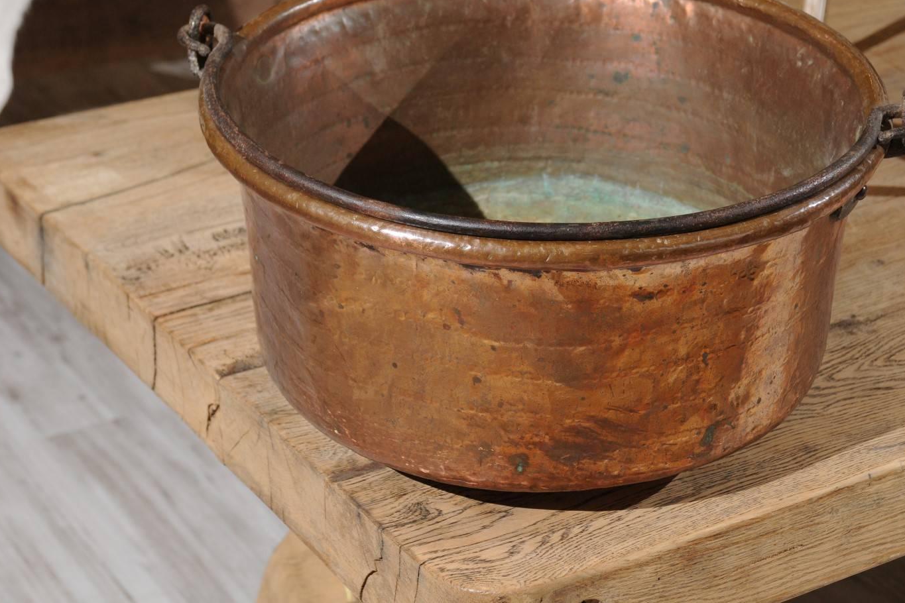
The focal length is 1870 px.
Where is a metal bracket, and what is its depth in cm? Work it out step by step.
Position in the image: (200, 38)
Opposite edges: (195, 76), (205, 4)
Span in pixels = sqrt((205 - 195)**2 + (76 - 4)**2) = 73 px
Physical span ~ 4.4 cm
Distance = focal length * physical span / span in pixels = 1870 * 4.4 / 73 = 112.7 cm
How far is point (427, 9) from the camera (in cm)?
129.0
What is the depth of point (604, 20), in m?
1.315
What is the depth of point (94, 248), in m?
1.354
